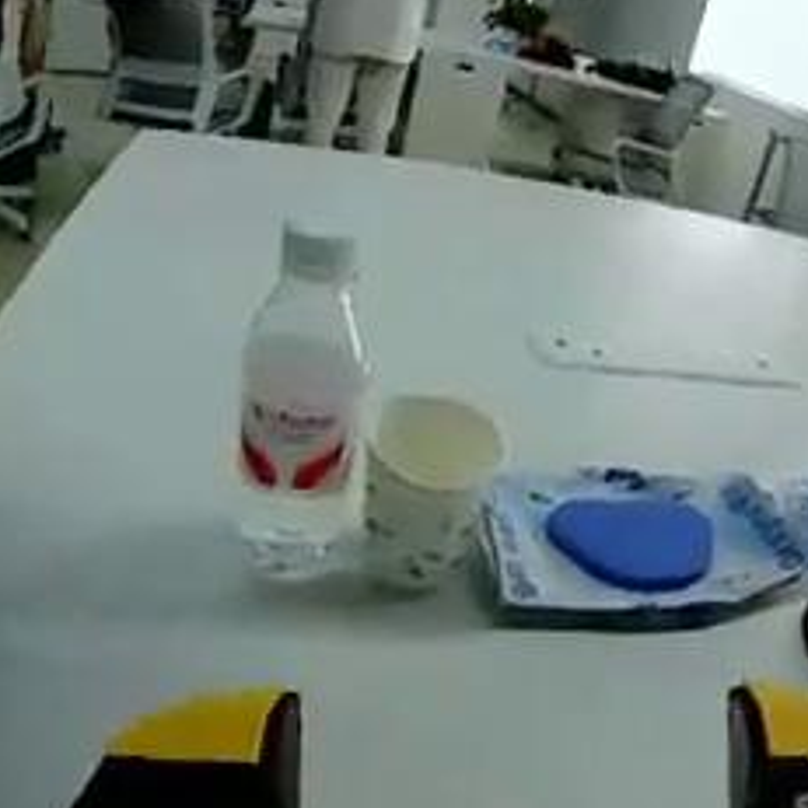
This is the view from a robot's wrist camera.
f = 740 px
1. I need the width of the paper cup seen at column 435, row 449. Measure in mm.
54 millimetres
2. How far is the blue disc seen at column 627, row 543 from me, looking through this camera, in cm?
41.9 centimetres
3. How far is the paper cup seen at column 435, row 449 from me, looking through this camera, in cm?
37.4 centimetres
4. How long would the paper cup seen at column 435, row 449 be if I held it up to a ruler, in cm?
9.9 centimetres
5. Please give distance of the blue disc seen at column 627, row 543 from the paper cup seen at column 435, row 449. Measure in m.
0.130 metres
